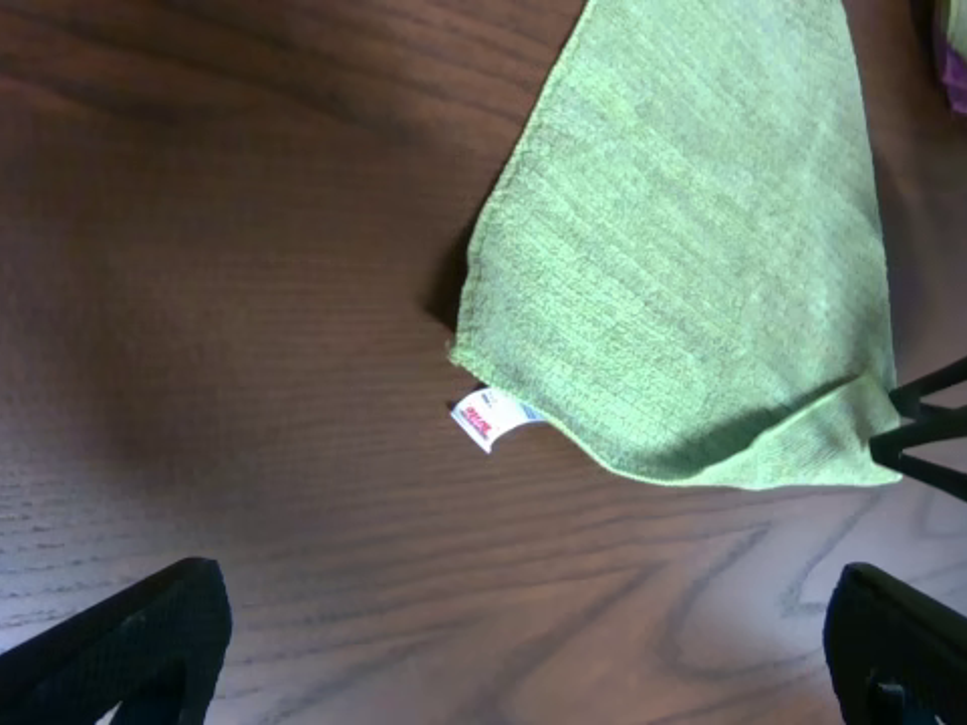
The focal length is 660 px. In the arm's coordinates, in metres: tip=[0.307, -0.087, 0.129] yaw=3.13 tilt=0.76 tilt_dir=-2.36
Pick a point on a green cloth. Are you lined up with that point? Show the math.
Green cloth: pixel (673, 315)
Going straight down, the gripper lands at: (278, 485)
Error right in the picture ≈ 0.176 m
Error up in the picture ≈ 0.068 m
Picture right, in the arm's axes = (cos(yaw), sin(yaw)) = (cos(3.13), sin(3.13)) = (-1.000, 0.012)
Picture up, in the arm's axes = (-sin(yaw), cos(yaw)) = (-0.012, -1.000)
Move = error right · picture right + error up · picture up = 0.176 · (-1.000, 0.012) + 0.068 · (-0.012, -1.000) = (-0.177, -0.066) m
Target = tip + move = (0.307, -0.087) + (-0.177, -0.066) = (0.130, -0.153) m
Distance to move = √((-0.177)² + (-0.066)²) = 0.189 m
Lined up (within 0.02 m)? 0.189 ≥ 0.02, so no
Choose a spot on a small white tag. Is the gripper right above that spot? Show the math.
Small white tag: pixel (490, 411)
Going straight down, the gripper lands at: (278, 485)
Error right in the picture ≈ 0.080 m
Error up in the picture ≈ 0.023 m
Picture right, in the arm's axes = (cos(yaw), sin(yaw)) = (cos(3.13), sin(3.13)) = (-1.000, 0.012)
Picture up, in the arm's axes = (-sin(yaw), cos(yaw)) = (-0.012, -1.000)
Move = error right · picture right + error up · picture up = 0.080 · (-1.000, 0.012) + 0.023 · (-0.012, -1.000) = (-0.080, -0.022) m
Target = tip + move = (0.307, -0.087) + (-0.080, -0.022) = (0.227, -0.109) m
Distance to move = √((-0.080)² + (-0.022)²) = 0.083 m
Lined up (within 0.02 m)? 0.083 ≥ 0.02, so no
